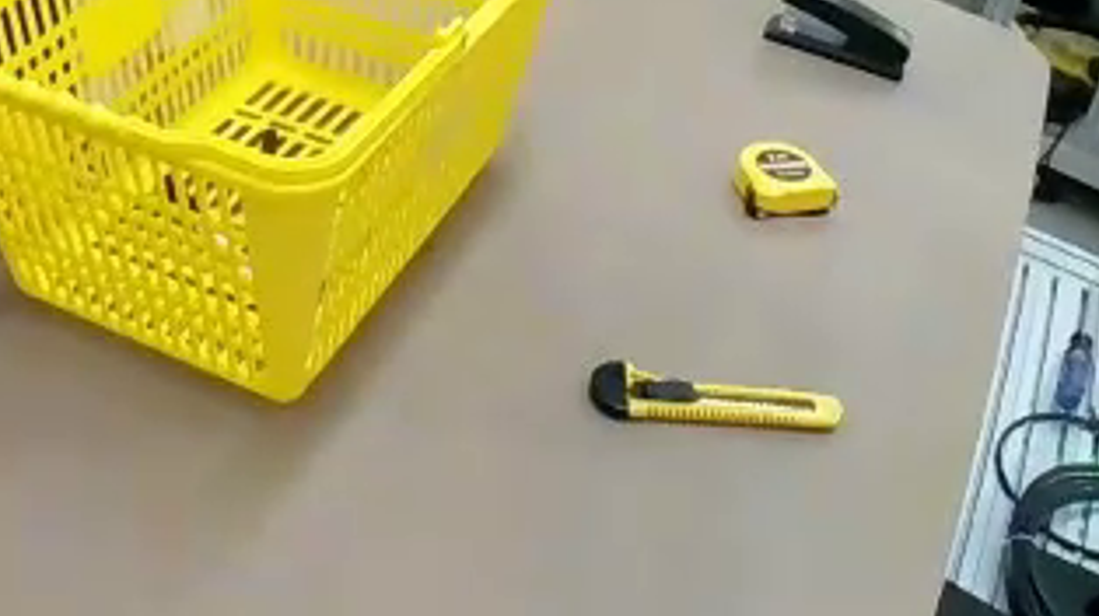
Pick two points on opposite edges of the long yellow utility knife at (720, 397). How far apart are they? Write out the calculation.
Real span ≈ 14.6 cm
Endpoints: (589, 388), (840, 406)
Apparent span = √((840 − 589)² + (406 − 388)²) = 252 px
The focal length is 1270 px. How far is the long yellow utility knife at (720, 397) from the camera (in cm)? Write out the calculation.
Distance = focal length × real span / apparent span = 1270 × 14.6 / 252 = 73.6 cm
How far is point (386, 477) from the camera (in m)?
0.647
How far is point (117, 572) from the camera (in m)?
0.594
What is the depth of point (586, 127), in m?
0.866
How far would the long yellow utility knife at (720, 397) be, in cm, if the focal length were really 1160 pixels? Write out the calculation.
Distance = focal length × real span / apparent span = 1160 × 14.6 / 252 = 67.2 cm
